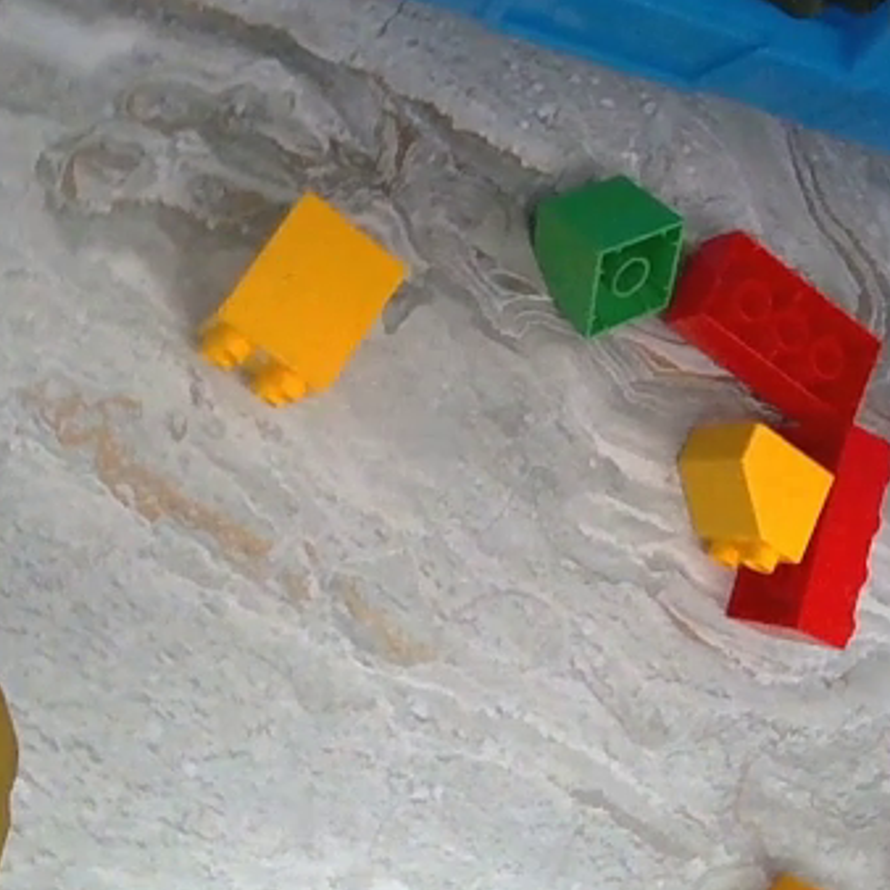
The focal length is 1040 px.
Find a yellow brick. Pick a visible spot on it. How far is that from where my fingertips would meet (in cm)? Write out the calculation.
Where the fingertips would meet: at (451, 730), depth ≈ 9.3 cm
Yellow brick: at (304, 293), depth ≈ 24.5 cm
Ahead = object depth - fingertip depth = 24.5 - 9.3 = 15.2 cm
Right of the fingertips ≈ -3.3 cm
Down from the fingertips ≈ -4.6 cm
Straight-line distance = √(ahead² + right² + down²) = √(15.2² + (-3.3)² + (-4.6)²) = 16.2 cm
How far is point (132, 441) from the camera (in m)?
0.26
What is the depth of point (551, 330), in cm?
30.7
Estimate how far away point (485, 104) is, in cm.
30.8
